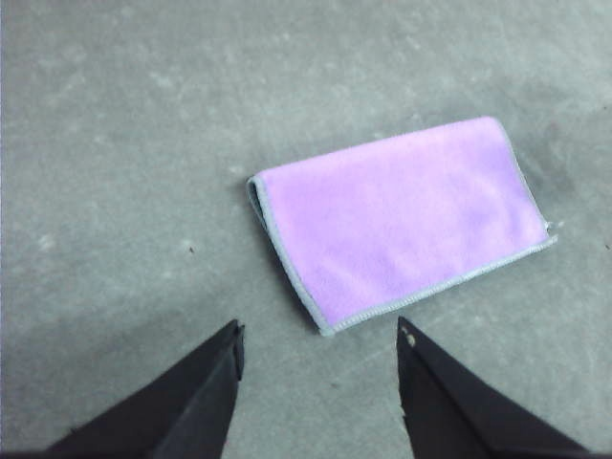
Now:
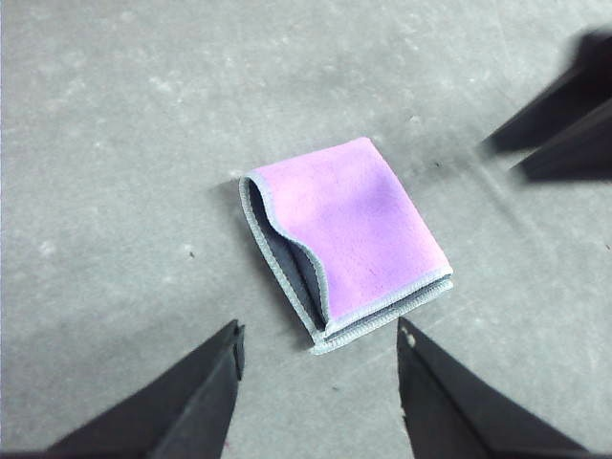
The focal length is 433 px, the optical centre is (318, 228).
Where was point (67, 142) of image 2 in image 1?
[67, 137]
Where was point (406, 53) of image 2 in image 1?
[408, 51]
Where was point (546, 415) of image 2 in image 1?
[544, 413]
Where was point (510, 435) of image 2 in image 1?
on the gripper
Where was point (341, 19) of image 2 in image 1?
[343, 17]
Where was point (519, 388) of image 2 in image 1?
[518, 386]
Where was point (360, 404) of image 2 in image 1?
[359, 401]
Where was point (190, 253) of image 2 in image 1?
[190, 249]
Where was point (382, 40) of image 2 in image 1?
[384, 38]
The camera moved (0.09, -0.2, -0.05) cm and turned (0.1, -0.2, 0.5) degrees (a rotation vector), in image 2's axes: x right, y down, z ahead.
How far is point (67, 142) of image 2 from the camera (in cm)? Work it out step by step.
Match in image 1: (67, 137)
Lens distortion: small
Corrected for the turn = (67, 137) rotated by (-0.1, 0.2, -0.5) degrees = (68, 140)
Parallax in y = 140 − 142 = -2 px, too small to triangulate
Estimated depth ≈ 29.2 cm
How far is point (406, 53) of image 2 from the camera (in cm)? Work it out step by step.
Match in image 1: (408, 51)
Lens distortion: small
Corrected for the turn = (408, 51) rotated by (-0.1, 0.2, -0.5) degrees = (408, 51)
Parallax in x = 408 − 406 = 2 px, too small to triangulate
Estimated depth ≈ 43.2 cm
